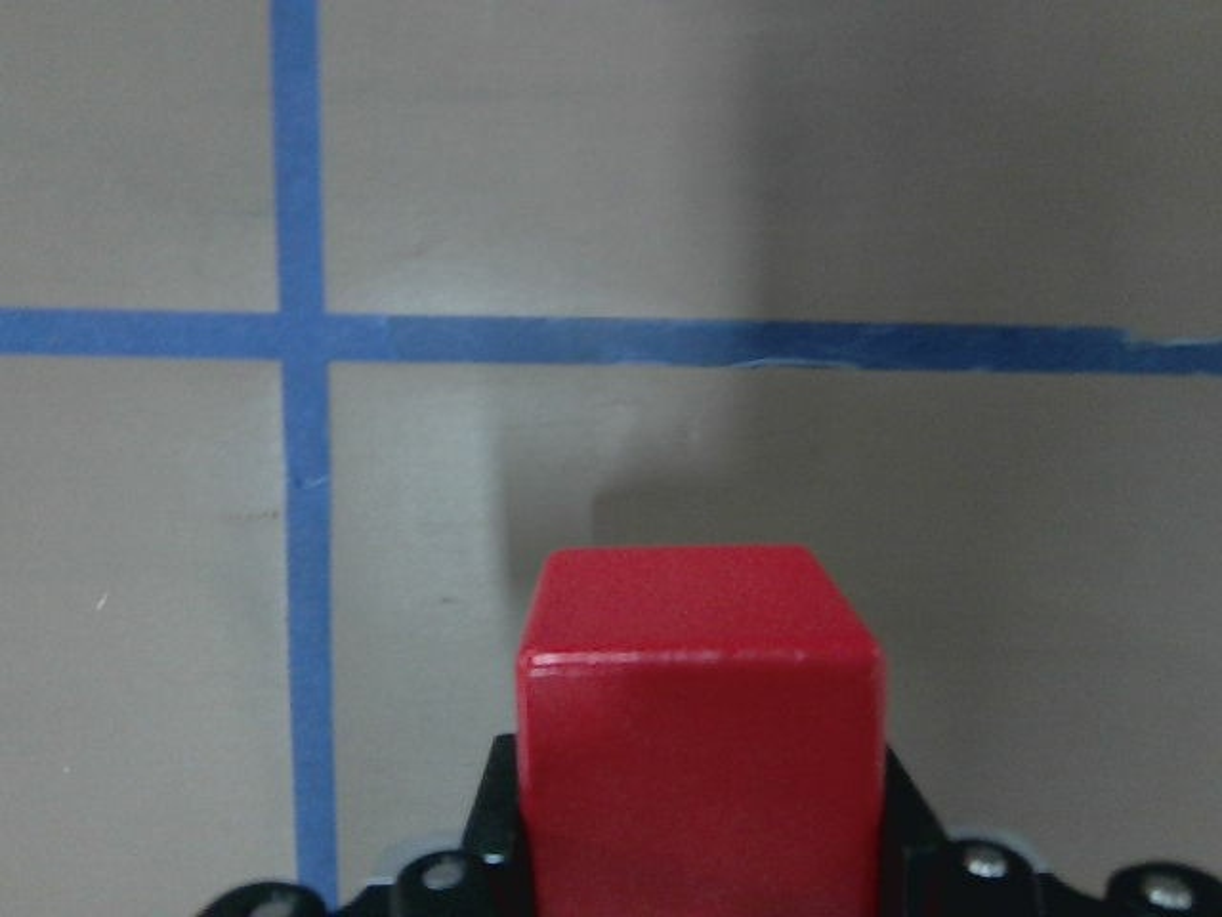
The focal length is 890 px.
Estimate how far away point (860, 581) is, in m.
0.193
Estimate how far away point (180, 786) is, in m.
0.203
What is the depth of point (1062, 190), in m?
0.176
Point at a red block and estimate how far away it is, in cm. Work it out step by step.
Location: (701, 682)
Opposite edges: (520, 731), (881, 731)
Size in pixels = 881 - 520 = 361 px
Physical size: about 4.9 cm
Depth = focal length * physical size / size in pixels = 890 * 4.9 / 361 = 12.1 cm
